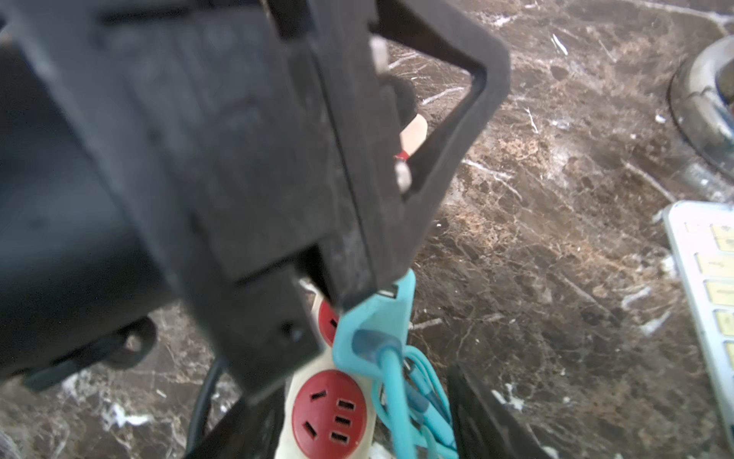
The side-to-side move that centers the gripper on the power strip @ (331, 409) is 0.02 m to the left.
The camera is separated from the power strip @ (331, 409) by 0.13 m.
